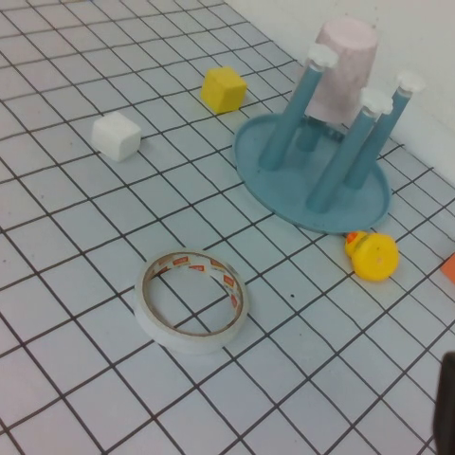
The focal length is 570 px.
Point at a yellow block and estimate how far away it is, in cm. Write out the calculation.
Pixel: (223, 90)
Opposite edges: (223, 67), (223, 112)
Span in pixels = 112 − 67 = 45 px
Actual span ≈ 5.1 cm
Distance from the camera = focal length × actual span / span in pixels = 570 × 5.1 / 45 = 64.6 cm
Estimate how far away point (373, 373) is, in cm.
48.5
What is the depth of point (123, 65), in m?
0.668
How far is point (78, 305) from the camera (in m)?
0.438
